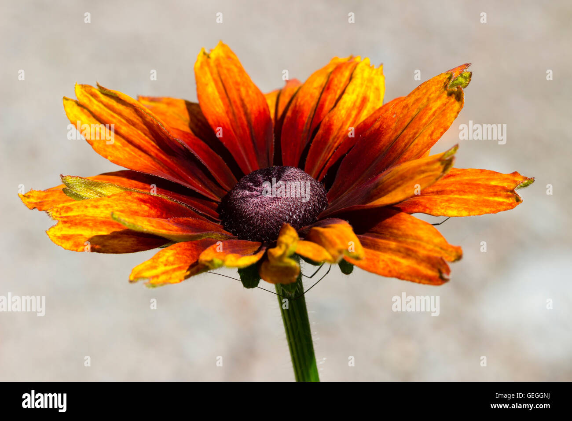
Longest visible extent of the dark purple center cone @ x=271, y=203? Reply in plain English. I'd put the dark purple center cone @ x=271, y=203 at 1.9 centimetres.
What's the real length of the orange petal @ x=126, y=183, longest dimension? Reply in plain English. Somewhere around 3.7 centimetres.
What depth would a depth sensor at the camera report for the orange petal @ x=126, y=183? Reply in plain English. Depth: 15.6 centimetres.
